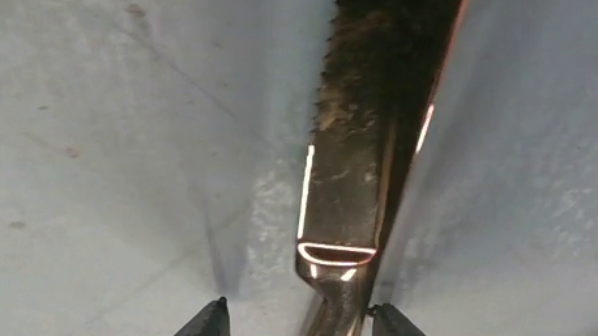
What distance lies between the knife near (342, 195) and the tips of the gripper?
roughly 4.6 centimetres
